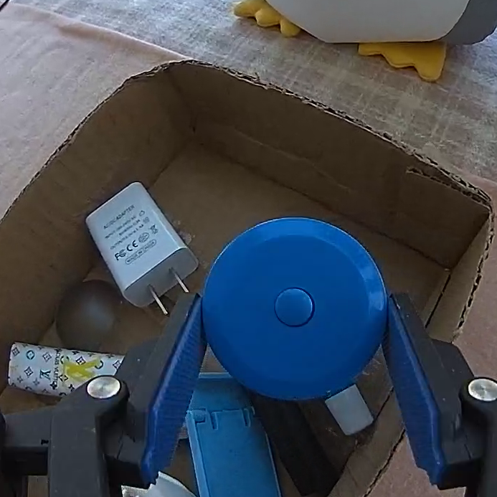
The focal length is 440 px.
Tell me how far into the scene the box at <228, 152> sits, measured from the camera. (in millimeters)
232 millimeters
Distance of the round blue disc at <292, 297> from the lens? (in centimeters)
10.9 centimeters
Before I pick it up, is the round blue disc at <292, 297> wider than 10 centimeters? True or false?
false
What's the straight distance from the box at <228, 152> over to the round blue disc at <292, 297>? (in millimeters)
136 millimeters
